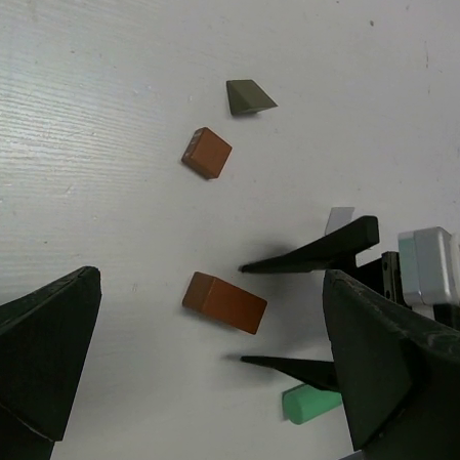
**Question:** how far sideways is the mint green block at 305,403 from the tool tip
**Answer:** Right 8.2 centimeters

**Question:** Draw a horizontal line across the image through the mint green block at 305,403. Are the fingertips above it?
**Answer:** Yes

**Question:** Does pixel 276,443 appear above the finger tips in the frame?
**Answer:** No

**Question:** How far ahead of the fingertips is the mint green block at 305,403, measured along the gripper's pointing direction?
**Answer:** 3.3 centimeters

